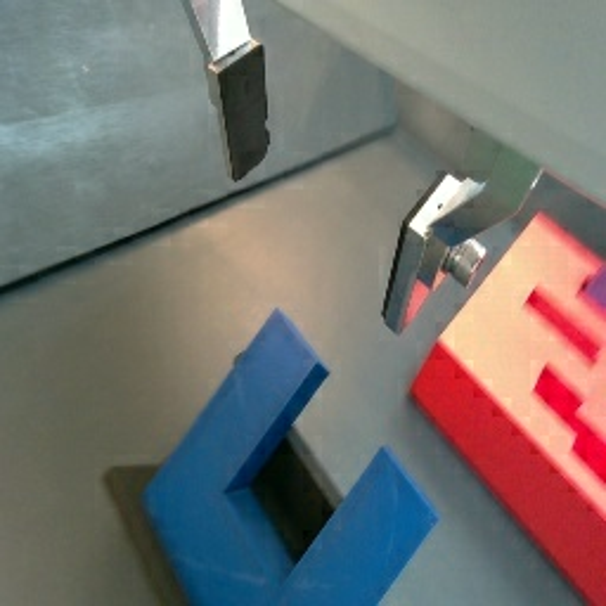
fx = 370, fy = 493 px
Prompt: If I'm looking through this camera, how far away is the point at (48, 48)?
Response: 27.5 centimetres

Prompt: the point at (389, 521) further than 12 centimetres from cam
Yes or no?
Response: yes

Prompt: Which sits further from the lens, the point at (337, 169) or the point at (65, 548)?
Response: the point at (337, 169)

